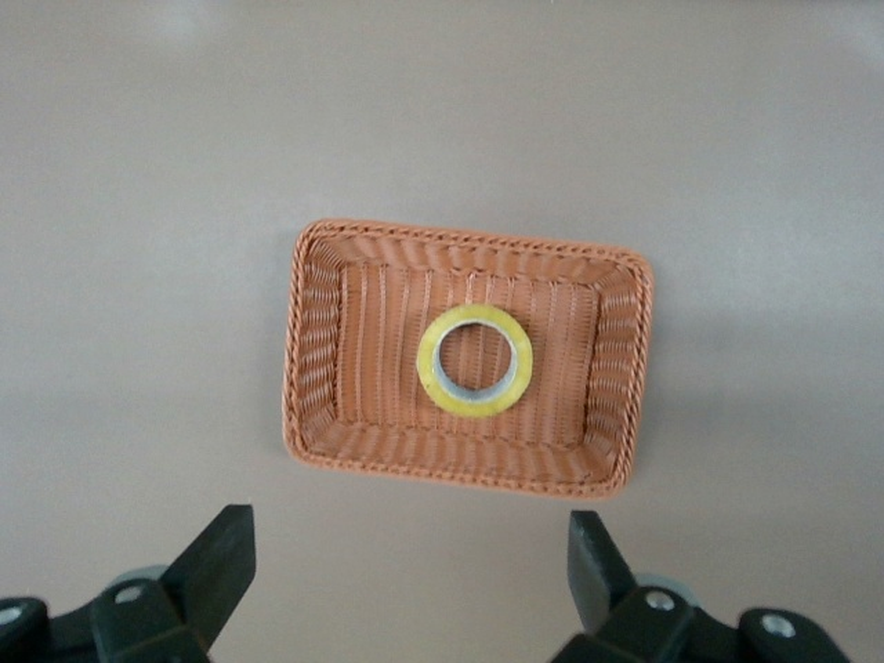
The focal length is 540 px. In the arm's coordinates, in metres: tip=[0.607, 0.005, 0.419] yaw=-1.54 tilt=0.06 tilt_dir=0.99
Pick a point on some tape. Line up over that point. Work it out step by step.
Tape: pixel (456, 399)
Spot straight below the gripper: (457, 374)
Error right in the picture ~ 0.000 m
Error up in the picture ~ -0.020 m
Picture right, in the arm's axes = (cos(yaw), sin(yaw)) = (cos(-1.54), sin(-1.54)) = (0.031, -1.000)
Picture up, in the arm's axes = (-sin(yaw), cos(yaw)) = (1.000, 0.031)
Move = error right * picture right + error up * picture up = 0.000 * (0.031, -1.000) + (-0.020) * (1.000, 0.031) = (-0.020, -0.001) m
Goal = tip + move = (0.607, 0.005) + (-0.020, -0.001) = (0.587, 0.004) m
Length of the move = sqrt((-0.020)**2 + (-0.001)**2) = 0.02002 m
Lined up before moving (within 0.02 m)? 0.02002 >= 0.02, so no
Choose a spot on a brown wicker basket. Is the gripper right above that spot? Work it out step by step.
Brown wicker basket: pixel (373, 282)
Spot straight below the gripper: (457, 374)
Error right in the picture ~ -0.087 m
Error up in the picture ~ 0.101 m
Picture right, in the arm's axes = (cos(yaw), sin(yaw)) = (cos(-1.54), sin(-1.54)) = (0.031, -1.000)
Picture up, in the arm's axes = (-sin(yaw), cos(yaw)) = (1.000, 0.031)
Move = error right * picture right + error up * picture up = -0.087 * (0.031, -1.000) + 0.101 * (1.000, 0.031) = (0.098, 0.090) m
Goal = tip + move = (0.607, 0.005) + (0.098, 0.090) = (0.705, 0.095) m
Length of the move = sqrt(0.098**2 + 0.090**2) = 0.133 m
Lined up (within 0.02 m)? 0.133 >= 0.02, so no
